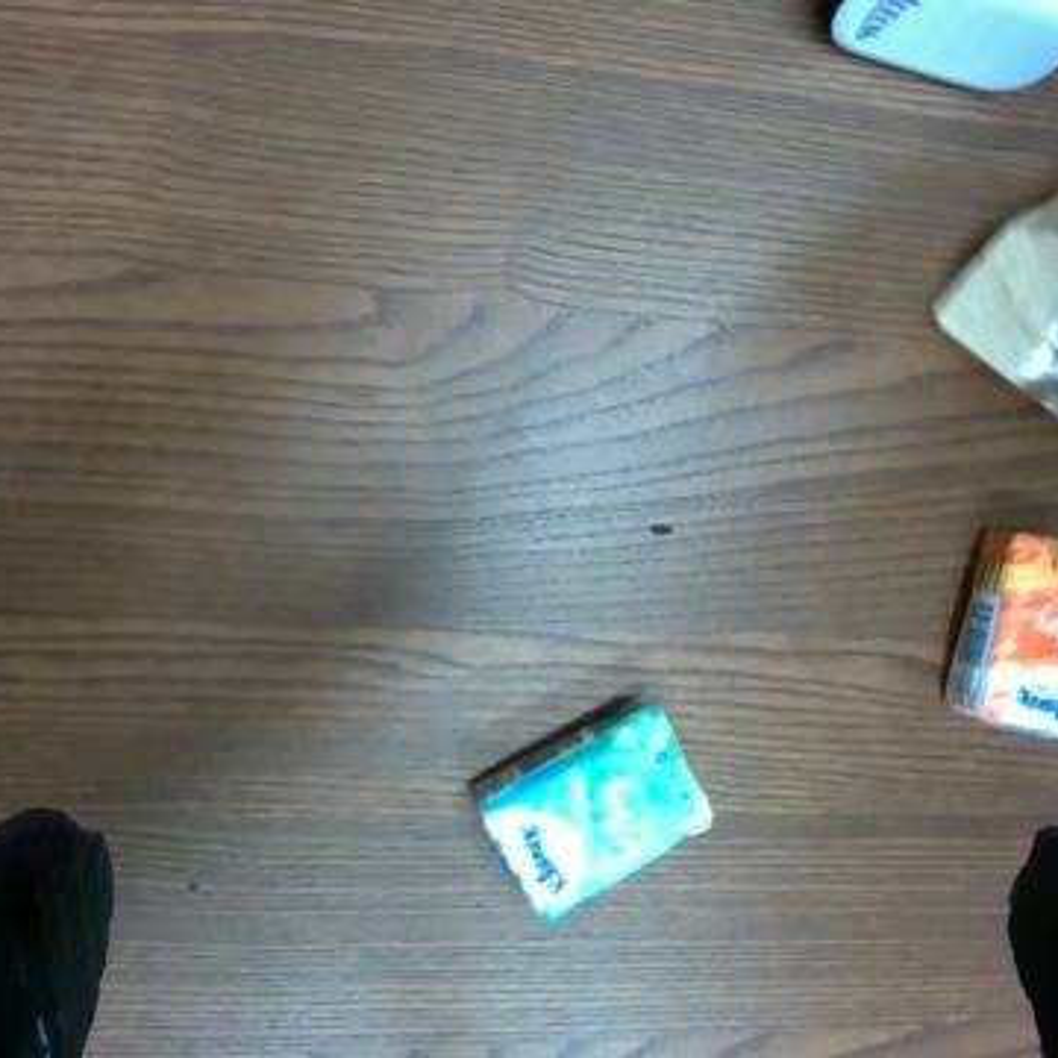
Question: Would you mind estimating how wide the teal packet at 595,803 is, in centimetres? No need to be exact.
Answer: 7 cm or so.

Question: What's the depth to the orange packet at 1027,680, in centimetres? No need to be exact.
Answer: Roughly 37 cm.

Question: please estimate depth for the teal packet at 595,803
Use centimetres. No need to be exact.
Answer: I'd say 34 cm.

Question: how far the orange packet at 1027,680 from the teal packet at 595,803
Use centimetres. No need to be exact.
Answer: roughly 18 cm

